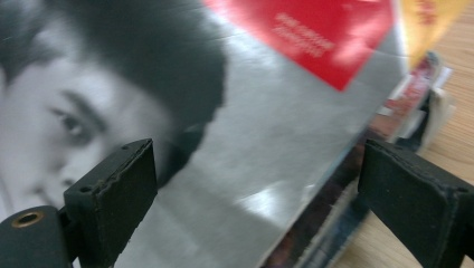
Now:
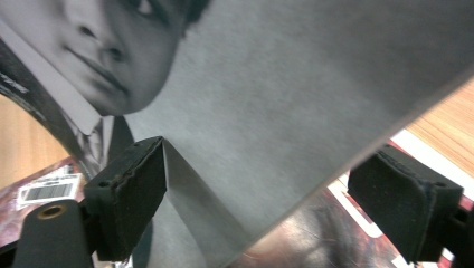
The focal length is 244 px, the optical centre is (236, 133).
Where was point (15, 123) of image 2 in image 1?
out of view
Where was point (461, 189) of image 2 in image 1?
out of view
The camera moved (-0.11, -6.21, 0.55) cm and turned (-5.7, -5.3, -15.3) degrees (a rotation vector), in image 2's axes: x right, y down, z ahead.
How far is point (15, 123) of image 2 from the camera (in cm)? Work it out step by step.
In image 1: out of view, so can't triangulate
Estimated depth ~ 26.7 cm
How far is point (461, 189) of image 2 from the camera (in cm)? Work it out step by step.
In image 1: out of view, so can't triangulate
Estimated depth ~ 6.0 cm
